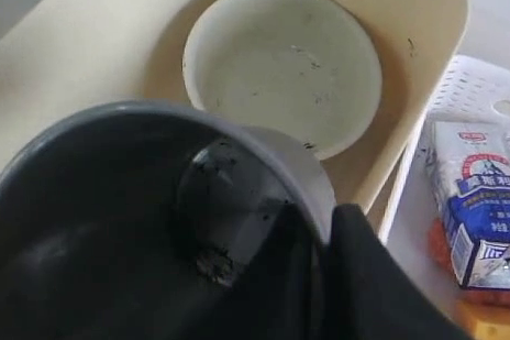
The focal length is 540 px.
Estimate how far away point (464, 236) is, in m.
0.28
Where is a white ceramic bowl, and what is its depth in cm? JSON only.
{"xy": [277, 59], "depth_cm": 39.6}
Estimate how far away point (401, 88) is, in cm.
36.0
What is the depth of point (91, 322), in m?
0.13
